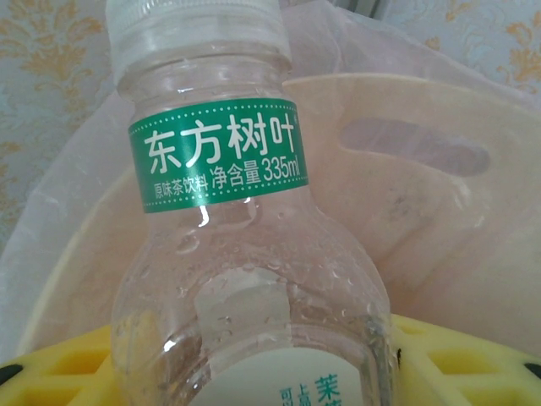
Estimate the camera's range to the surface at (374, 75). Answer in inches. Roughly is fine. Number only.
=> 6
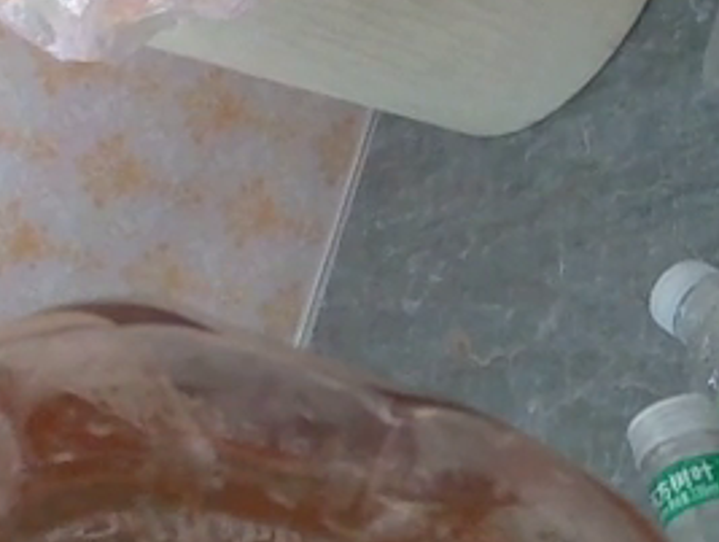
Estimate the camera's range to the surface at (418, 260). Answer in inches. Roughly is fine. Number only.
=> 27
